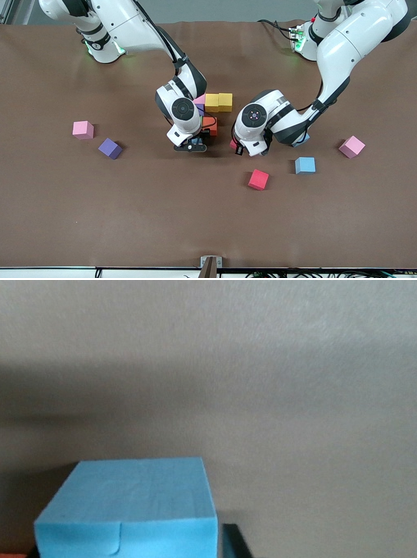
left/right + up/down from the gripper's centerline to the blue block located at (126,532)
[meters] Positive means left and up. +0.002, +0.029
Tell me how far into the scene the blue block located at (126,532) sits, measured from the camera. [meters] 0.105
